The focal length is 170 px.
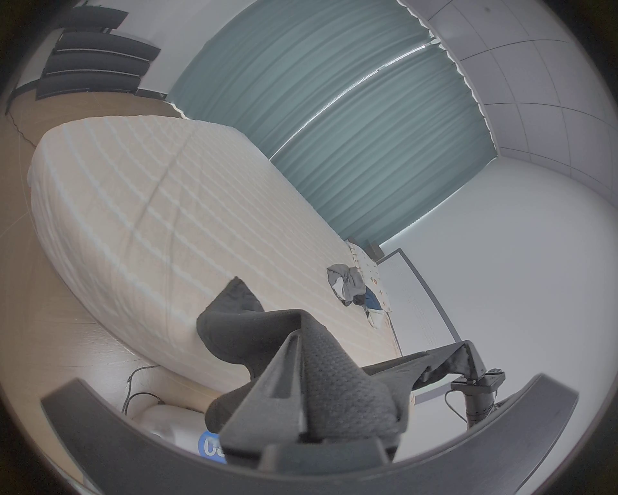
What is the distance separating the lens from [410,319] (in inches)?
45.29

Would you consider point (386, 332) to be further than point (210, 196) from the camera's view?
Yes

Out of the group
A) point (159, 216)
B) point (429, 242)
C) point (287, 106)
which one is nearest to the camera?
point (159, 216)

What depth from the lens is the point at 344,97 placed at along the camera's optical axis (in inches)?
50.81

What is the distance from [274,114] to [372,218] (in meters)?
1.616

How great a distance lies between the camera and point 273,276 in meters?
0.529

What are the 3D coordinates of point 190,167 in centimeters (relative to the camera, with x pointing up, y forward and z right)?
(28.2, 47.7, -41.8)

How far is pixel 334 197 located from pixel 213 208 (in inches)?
61.39

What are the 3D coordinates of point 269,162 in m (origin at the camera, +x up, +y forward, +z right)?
(0.750, 1.359, -0.343)

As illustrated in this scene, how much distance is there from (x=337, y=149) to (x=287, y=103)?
27.63 inches

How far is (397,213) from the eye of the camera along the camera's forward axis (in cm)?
190.9

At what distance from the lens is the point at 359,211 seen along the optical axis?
192.8 cm

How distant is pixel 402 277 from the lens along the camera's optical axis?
149.4 centimetres

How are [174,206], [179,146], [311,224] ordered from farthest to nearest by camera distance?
1. [311,224]
2. [179,146]
3. [174,206]

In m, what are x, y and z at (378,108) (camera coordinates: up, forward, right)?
(1.415, 1.314, 0.713)

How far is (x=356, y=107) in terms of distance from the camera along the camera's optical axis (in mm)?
1335

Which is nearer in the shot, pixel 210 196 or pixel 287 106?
pixel 210 196

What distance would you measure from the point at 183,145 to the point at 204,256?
19.82 inches

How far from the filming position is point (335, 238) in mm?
1509

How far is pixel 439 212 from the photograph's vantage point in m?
1.691

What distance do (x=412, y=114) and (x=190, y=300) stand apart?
7.406 ft

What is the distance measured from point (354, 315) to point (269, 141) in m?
1.772

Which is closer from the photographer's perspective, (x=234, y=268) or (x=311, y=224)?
(x=234, y=268)
